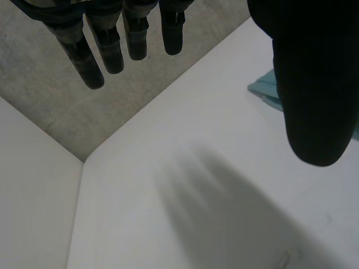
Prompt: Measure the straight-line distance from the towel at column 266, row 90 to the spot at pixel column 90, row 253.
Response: 35.1 centimetres.

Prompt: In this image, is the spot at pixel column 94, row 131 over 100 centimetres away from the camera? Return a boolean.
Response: False

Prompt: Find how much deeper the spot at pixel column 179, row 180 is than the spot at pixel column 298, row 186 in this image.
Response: 11.3 centimetres.

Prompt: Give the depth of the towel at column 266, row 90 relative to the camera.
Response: 32.0 centimetres.

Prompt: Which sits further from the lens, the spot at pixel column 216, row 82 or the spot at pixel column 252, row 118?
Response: The spot at pixel column 216, row 82.

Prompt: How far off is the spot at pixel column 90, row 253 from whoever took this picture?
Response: 31.8 centimetres.

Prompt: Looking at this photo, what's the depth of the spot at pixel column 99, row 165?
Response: 55.5 centimetres.

